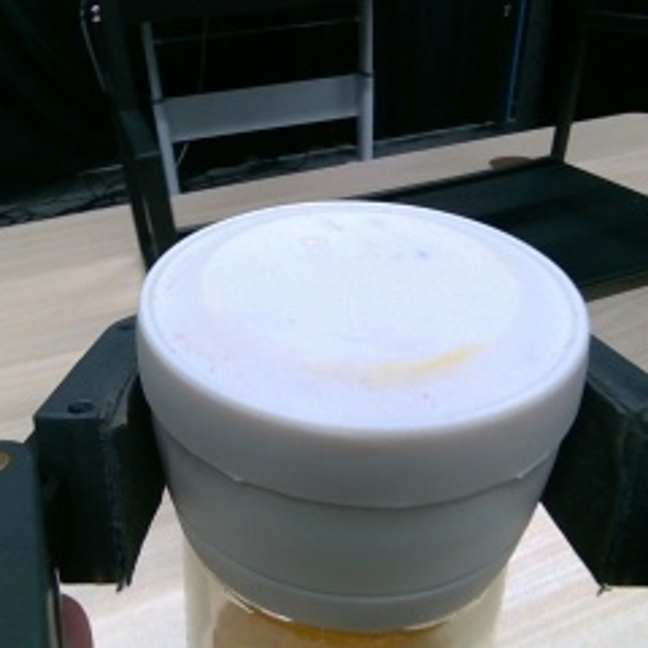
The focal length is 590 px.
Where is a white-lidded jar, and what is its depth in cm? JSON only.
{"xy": [365, 330], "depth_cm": 7.0}
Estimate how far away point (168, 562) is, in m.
0.225
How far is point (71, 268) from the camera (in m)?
0.448
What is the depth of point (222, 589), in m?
0.079
